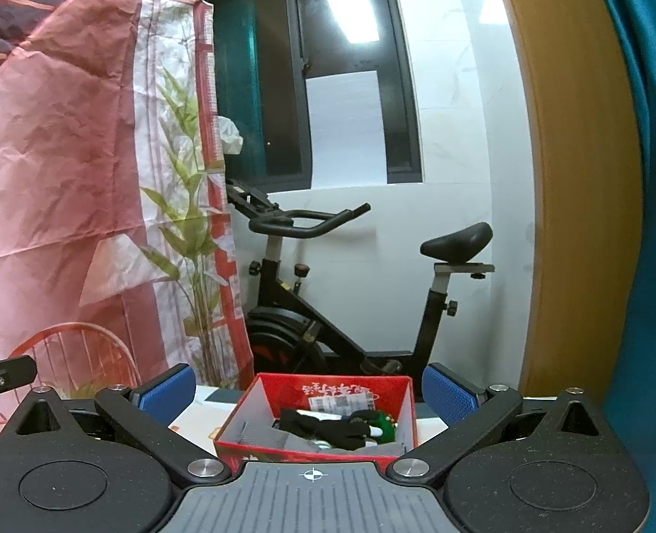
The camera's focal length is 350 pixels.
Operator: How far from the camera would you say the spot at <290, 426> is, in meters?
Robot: roughly 0.574 meters
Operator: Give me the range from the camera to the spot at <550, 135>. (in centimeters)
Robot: roughly 62.2 centimeters
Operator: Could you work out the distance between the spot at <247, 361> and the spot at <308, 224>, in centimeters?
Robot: roughly 62.0 centimeters
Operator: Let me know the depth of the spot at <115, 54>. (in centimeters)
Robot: roughly 55.9 centimeters
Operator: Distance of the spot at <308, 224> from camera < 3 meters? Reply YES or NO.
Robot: YES
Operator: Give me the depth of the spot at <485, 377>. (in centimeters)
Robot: roughly 133.8 centimeters
